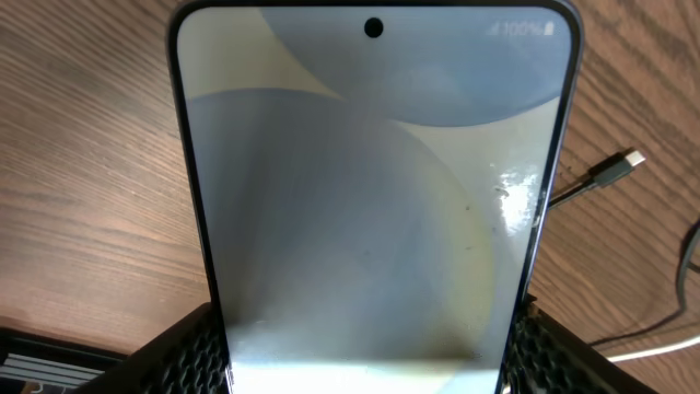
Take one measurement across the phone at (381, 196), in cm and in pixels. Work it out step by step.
True size ≈ 7.2 cm
Edges: (193, 196), (547, 196)
Apparent size = 547 − 193 = 354 px
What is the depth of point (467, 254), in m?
0.08
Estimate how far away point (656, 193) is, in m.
0.23
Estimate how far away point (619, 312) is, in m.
0.35
